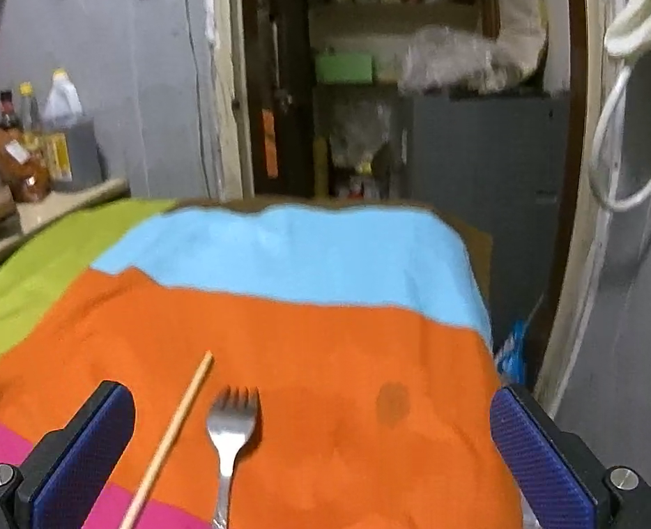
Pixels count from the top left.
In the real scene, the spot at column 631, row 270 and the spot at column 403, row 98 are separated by seventy-eight centimetres, point to point.
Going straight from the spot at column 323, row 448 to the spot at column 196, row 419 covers eight centimetres.
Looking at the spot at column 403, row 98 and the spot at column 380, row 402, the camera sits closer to the spot at column 380, row 402.
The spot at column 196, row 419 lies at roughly twenty-three centimetres from the camera.
